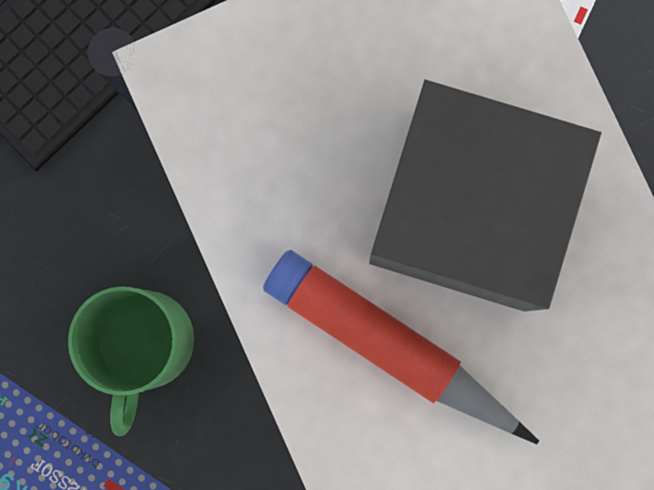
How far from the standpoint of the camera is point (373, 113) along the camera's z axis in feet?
1.45

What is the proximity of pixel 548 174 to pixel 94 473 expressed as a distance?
1523 millimetres

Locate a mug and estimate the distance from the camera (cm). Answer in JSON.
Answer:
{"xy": [129, 345], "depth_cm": 105.0}

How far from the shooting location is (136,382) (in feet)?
3.44

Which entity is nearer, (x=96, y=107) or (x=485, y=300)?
(x=485, y=300)

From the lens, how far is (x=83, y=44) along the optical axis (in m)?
1.06

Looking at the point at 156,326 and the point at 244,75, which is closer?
the point at 244,75

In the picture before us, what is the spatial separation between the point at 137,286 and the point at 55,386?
0.11 metres

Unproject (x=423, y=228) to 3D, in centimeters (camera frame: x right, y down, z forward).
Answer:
(3.1, -0.5, 38.0)

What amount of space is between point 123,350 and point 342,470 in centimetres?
64.3

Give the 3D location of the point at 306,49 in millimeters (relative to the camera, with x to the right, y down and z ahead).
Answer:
(-7, -73, 445)

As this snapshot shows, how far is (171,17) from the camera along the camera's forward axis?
3.466 feet

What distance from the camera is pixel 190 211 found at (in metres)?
0.44

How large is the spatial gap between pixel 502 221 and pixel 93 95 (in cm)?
73.7

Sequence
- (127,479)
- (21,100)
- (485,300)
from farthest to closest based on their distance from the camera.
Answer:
(127,479)
(21,100)
(485,300)

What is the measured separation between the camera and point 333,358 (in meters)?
0.44

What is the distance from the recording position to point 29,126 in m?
1.05

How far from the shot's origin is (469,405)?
1.378 ft
